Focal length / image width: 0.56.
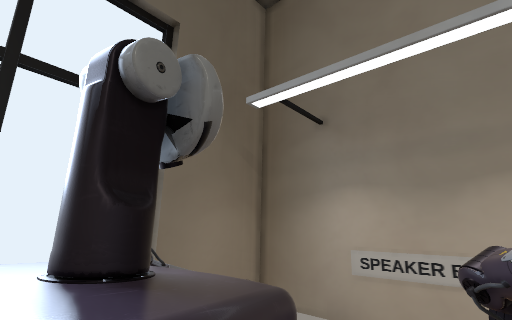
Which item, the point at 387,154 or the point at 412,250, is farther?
the point at 387,154

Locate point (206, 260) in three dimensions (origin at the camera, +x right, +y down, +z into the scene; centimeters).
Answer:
(-17.9, 36.2, 105.5)

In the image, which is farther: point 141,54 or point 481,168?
point 481,168

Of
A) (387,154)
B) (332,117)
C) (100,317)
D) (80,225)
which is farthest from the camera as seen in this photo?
(332,117)

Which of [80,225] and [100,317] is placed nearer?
[100,317]

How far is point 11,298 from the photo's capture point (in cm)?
14.6

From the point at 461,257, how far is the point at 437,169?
0.254 meters

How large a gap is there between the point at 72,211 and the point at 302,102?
3.816 feet

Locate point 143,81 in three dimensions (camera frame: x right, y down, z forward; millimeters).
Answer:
(-90, -63, 233)

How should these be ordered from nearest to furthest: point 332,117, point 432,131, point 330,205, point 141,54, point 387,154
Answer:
point 141,54 < point 432,131 < point 387,154 < point 330,205 < point 332,117

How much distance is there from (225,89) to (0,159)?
79.1 centimetres

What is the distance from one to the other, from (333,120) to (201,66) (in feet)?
3.153

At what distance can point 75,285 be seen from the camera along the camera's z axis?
185 millimetres

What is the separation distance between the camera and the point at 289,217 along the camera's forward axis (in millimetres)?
1208

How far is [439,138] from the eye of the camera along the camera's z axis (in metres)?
0.901

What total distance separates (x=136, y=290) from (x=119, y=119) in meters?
0.131

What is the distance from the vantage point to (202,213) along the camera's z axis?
107.2 cm

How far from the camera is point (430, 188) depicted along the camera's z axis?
0.890m

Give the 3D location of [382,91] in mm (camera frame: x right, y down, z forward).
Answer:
(455, -246, 1052)

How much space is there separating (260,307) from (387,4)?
1.261m

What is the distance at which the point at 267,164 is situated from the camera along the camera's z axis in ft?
4.418

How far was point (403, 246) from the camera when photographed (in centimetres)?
90.7

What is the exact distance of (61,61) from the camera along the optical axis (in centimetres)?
85.5
